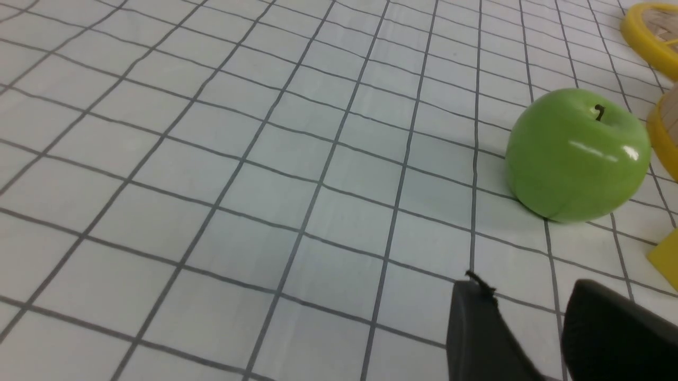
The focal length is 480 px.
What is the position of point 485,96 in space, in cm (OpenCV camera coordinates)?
(11.9, -8.3, 39.6)

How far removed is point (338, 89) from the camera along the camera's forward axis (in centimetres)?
35.8

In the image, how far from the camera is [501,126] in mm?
370

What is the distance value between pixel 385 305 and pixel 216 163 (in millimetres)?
127

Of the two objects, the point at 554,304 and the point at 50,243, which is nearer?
the point at 50,243

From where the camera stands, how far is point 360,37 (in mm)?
418

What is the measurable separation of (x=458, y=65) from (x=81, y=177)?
312mm

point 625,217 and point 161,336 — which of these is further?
point 625,217

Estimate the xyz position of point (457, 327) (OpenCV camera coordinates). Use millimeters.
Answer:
(26, 29, 107)

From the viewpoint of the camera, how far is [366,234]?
26.8cm

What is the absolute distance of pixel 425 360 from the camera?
223mm

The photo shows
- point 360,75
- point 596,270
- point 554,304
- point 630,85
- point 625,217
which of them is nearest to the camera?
point 554,304

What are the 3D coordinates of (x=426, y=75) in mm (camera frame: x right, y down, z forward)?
(70, -101, 399)

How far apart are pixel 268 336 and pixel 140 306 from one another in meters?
0.058

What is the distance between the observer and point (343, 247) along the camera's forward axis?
25.8 cm

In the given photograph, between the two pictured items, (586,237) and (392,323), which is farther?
(586,237)

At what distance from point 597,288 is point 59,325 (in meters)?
0.200

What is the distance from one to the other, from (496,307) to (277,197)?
0.187 metres

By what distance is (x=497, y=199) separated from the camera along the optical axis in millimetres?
311

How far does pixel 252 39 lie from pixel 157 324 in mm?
248

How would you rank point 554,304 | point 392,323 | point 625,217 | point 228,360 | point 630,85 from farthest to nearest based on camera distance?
point 630,85, point 625,217, point 554,304, point 392,323, point 228,360

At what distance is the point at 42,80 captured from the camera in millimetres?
297

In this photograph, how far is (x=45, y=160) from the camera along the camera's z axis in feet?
0.840
